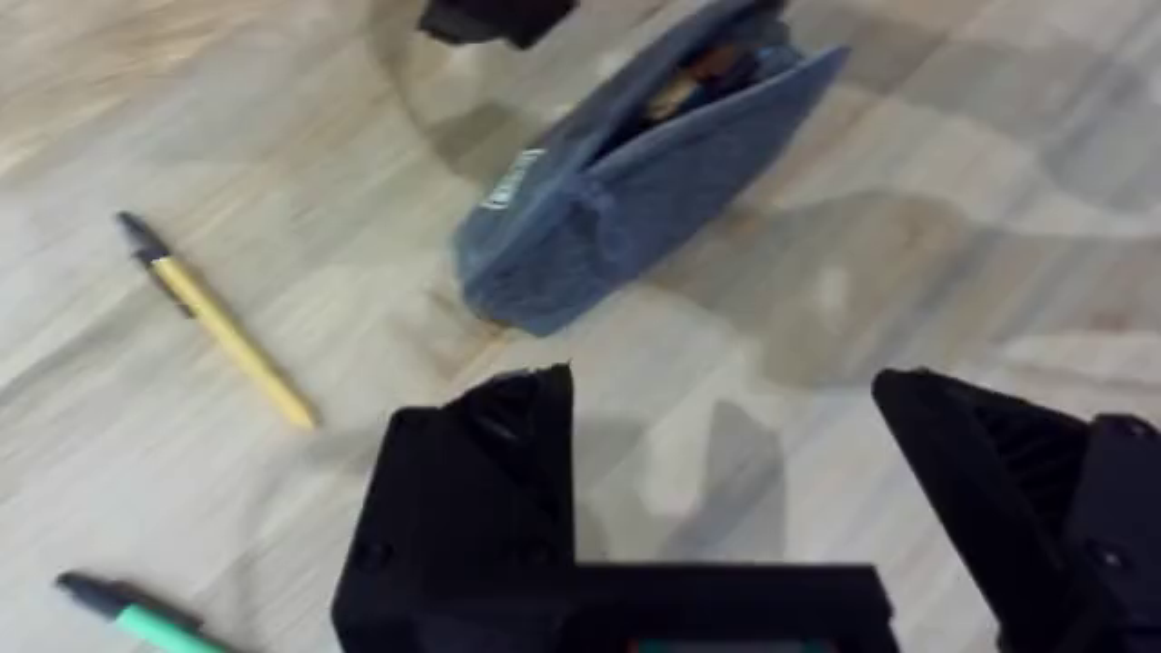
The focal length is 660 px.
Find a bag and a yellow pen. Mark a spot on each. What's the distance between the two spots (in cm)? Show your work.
Bag: pixel (614, 187), depth: about 29.1 cm
Yellow pen: pixel (187, 292), depth: about 32.9 cm
Gap across the image: about 21.5 cm
Depth gap = 32.9 - 29.1 = 3.8 cm
Total distance = sqrt(gap across the image^2 + depth gap^2) = sqrt(21.5^2 + 3.8^2) = 21.8 cm
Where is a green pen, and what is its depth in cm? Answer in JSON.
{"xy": [138, 619], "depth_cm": 29.7}
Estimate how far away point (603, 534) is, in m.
0.341
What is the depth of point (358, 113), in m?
0.370
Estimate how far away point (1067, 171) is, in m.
0.431
